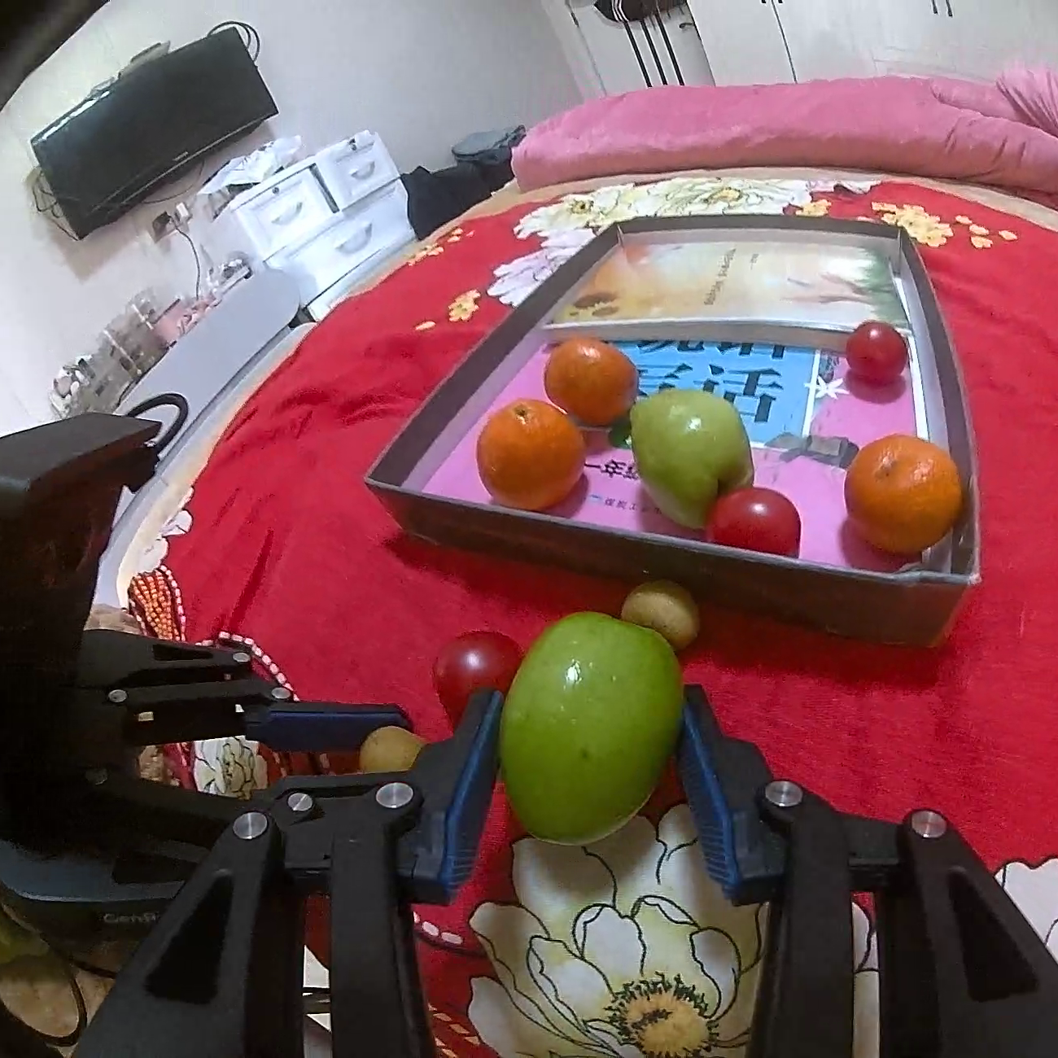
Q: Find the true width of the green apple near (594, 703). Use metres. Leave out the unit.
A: 0.036
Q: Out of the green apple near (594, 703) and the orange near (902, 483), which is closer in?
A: green apple
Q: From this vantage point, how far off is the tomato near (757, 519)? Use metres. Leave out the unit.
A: 0.135
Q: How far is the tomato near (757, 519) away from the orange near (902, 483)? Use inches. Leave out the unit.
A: 1.8
